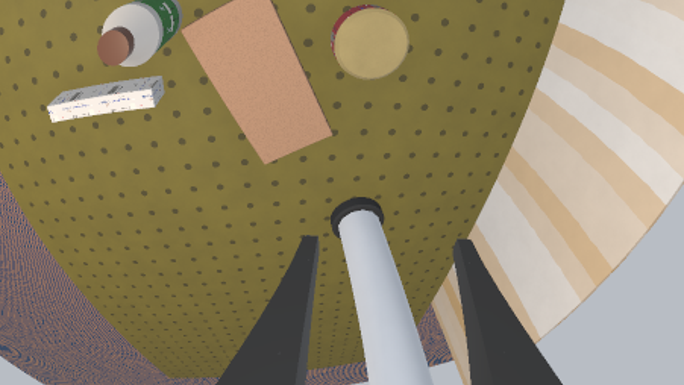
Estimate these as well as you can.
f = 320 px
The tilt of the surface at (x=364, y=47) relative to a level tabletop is 0 degrees.
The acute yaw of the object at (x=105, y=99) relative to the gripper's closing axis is 7 degrees.
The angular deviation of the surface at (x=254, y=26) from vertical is 90 degrees.
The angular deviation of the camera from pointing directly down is 43 degrees.
